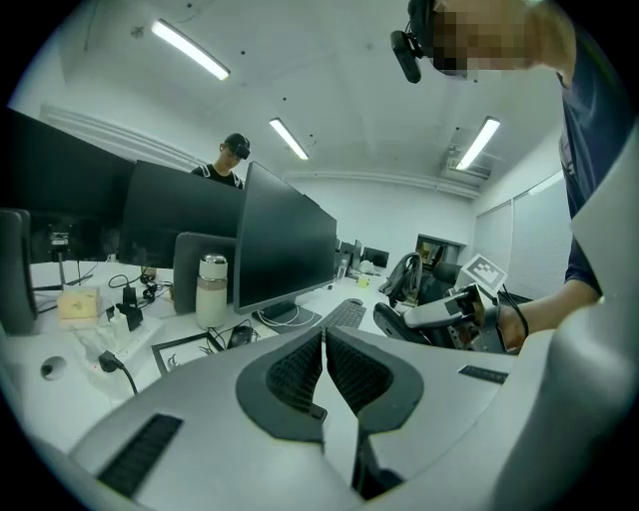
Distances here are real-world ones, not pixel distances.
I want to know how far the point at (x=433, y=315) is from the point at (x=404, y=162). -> Just about 4.08 m.
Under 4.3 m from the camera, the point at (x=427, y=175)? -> yes
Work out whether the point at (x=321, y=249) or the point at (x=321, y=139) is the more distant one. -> The point at (x=321, y=139) is further away.
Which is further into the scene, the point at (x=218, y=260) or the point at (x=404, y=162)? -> The farther one is the point at (x=404, y=162).
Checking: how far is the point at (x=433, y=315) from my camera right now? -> That's 0.15 m.
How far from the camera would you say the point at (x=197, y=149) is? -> Its depth is about 1.88 m.
